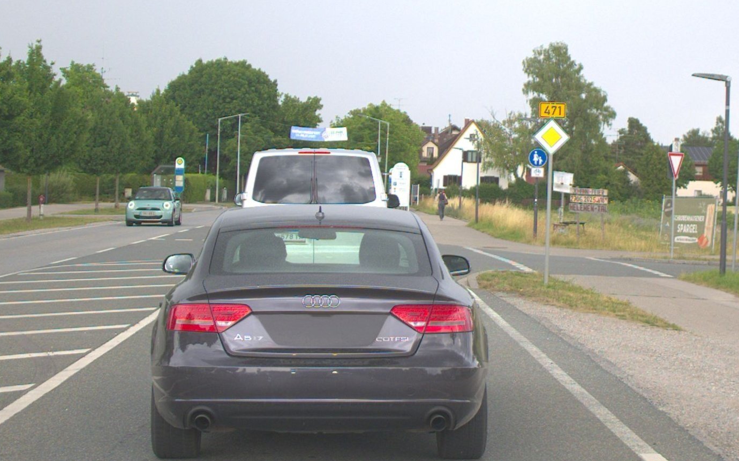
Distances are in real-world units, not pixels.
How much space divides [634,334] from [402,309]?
1157 cm

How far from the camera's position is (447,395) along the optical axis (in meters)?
8.95

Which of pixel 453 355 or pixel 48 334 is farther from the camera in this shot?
pixel 48 334

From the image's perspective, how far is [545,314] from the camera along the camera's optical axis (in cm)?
2186

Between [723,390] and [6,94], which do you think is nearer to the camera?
[723,390]

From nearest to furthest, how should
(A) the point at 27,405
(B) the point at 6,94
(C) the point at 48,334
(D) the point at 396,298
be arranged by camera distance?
1. (D) the point at 396,298
2. (A) the point at 27,405
3. (C) the point at 48,334
4. (B) the point at 6,94

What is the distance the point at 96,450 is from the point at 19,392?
3.02 metres

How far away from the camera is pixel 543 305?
79.8ft

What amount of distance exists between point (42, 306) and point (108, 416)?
35.2 ft

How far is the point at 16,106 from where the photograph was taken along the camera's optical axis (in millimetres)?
64274

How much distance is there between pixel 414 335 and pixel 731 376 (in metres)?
7.33

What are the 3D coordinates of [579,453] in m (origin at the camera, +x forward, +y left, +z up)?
(10.41, -1.19, -1.25)

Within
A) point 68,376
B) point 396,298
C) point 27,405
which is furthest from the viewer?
point 68,376

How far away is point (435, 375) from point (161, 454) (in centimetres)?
157

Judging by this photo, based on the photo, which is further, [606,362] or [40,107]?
[40,107]

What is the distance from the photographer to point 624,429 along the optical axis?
454 inches

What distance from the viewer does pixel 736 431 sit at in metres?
11.9

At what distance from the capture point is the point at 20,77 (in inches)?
2582

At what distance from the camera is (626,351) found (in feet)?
58.8

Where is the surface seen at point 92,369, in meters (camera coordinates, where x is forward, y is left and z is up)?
(14.93, 2.25, -1.12)

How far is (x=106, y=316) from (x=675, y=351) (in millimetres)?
6571

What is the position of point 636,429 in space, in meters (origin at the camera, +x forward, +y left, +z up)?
(11.50, -1.67, -1.24)

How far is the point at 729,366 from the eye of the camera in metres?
17.0
